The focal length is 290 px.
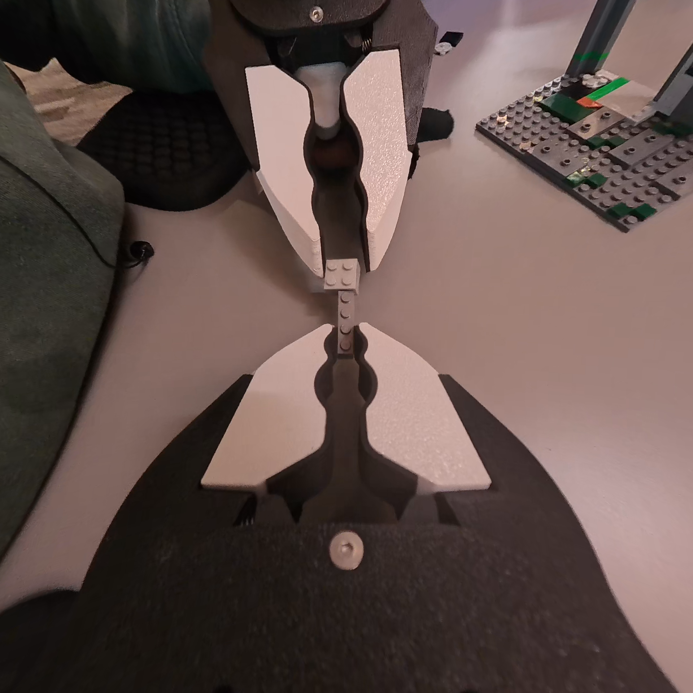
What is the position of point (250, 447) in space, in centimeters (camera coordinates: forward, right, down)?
(7.1, -2.4, 2.5)

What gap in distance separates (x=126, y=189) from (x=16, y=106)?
0.074 meters

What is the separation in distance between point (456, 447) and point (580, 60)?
299 mm

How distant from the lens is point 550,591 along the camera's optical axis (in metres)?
0.045

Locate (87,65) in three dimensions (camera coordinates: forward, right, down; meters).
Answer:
(0.258, -0.230, -0.249)

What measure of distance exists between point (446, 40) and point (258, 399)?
36.1 cm

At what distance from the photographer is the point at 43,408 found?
0.153m

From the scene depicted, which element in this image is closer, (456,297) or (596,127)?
(456,297)

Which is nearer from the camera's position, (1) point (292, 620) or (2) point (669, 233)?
(1) point (292, 620)

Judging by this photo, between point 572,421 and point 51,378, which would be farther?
point 51,378

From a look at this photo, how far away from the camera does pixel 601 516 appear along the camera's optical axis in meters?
0.119

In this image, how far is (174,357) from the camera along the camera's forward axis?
0.182m

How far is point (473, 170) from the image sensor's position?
0.202m

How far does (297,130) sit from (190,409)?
0.153m

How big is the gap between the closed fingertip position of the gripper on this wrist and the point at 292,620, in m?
0.113

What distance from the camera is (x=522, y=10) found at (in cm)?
26.6

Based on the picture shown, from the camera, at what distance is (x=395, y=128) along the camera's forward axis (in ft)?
0.428

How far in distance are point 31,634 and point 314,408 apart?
0.164m

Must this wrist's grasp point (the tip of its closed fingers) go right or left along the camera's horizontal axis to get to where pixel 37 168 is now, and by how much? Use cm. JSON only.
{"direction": "left", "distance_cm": 16.8}

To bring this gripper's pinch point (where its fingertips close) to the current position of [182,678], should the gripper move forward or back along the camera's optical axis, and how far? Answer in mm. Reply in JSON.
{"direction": "back", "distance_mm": 107}

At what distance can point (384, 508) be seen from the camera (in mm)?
132

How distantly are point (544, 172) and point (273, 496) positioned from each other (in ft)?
0.789

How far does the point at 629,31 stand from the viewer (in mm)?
231

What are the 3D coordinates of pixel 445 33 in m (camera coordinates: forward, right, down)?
(0.266, 0.091, -0.286)

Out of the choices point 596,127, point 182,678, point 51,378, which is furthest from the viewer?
point 596,127

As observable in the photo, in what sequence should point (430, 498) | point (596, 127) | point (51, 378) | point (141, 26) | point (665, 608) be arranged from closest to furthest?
point (430, 498)
point (665, 608)
point (51, 378)
point (596, 127)
point (141, 26)

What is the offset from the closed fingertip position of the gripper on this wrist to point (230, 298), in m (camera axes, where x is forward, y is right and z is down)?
(0.049, -0.077, -0.023)
